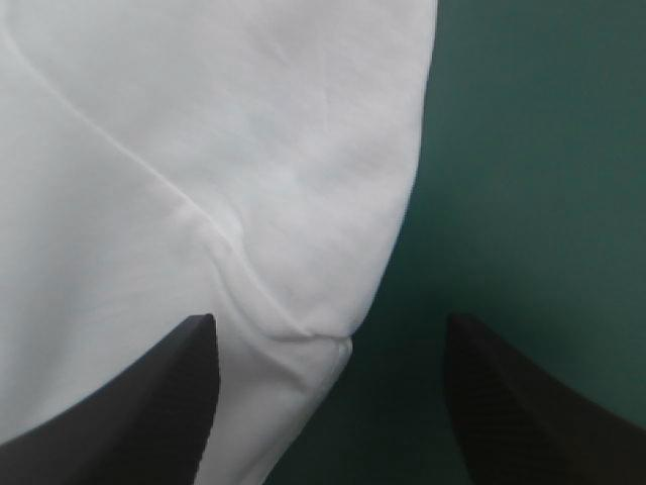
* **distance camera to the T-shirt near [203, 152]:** 15 cm
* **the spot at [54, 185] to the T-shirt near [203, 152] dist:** 5 cm
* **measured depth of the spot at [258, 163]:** 15 cm
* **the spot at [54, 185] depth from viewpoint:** 15 cm
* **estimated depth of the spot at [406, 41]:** 14 cm
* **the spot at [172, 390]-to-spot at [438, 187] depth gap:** 5 cm
